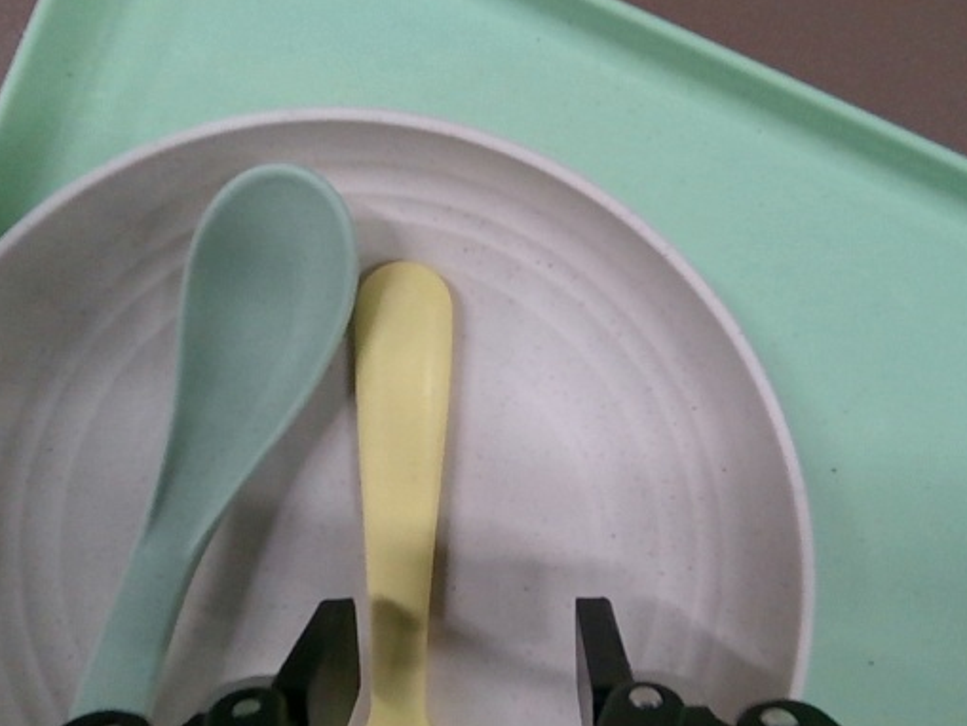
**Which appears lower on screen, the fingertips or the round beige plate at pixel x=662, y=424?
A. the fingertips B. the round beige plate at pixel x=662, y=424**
A

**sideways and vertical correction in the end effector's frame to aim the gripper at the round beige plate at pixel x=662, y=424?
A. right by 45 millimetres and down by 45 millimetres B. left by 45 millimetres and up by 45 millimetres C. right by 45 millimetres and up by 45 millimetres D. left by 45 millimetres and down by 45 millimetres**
C

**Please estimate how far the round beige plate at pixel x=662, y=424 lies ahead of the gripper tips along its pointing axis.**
12 millimetres.

